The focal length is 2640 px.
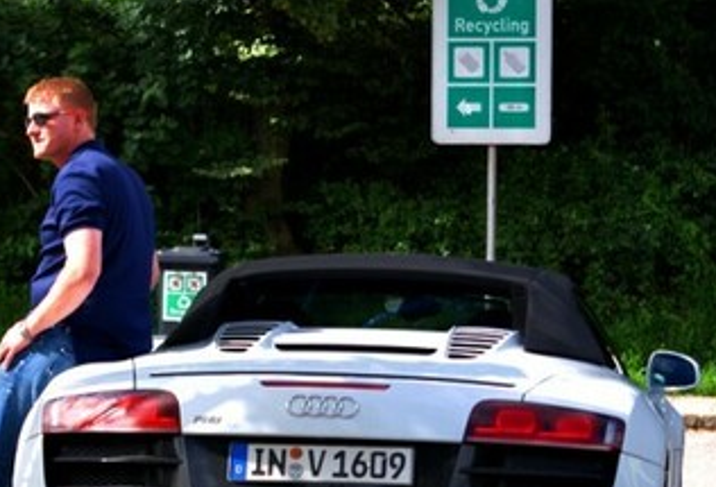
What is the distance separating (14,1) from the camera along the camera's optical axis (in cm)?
2942

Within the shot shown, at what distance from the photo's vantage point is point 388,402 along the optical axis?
26.1ft

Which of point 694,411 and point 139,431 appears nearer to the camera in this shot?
point 139,431

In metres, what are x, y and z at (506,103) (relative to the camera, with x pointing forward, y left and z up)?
(16.69, -0.93, 0.88)

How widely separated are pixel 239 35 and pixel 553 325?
19.4m

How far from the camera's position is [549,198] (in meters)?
27.8

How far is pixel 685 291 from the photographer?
89.9 feet

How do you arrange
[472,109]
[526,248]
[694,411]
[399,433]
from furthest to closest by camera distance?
[526,248], [694,411], [472,109], [399,433]

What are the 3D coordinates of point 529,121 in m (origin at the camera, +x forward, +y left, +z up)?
(16.50, -1.06, 0.76)

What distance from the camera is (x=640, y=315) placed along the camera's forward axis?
27.0 m

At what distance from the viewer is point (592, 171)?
27.9m

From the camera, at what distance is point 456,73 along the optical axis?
1675cm

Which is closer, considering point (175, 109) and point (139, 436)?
point (139, 436)

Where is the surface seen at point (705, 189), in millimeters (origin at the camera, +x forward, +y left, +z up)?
(27706, -3634, 567)

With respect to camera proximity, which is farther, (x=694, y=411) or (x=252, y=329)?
(x=694, y=411)

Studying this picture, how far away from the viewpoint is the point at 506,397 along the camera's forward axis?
8.00 metres

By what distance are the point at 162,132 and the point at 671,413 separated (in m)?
18.4

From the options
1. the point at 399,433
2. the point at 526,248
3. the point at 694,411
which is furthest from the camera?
the point at 526,248

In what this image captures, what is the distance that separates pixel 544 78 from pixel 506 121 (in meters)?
0.37

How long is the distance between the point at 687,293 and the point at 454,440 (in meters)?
19.7

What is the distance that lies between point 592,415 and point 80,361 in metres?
2.03

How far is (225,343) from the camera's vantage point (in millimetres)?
8536

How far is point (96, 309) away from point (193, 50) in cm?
1900
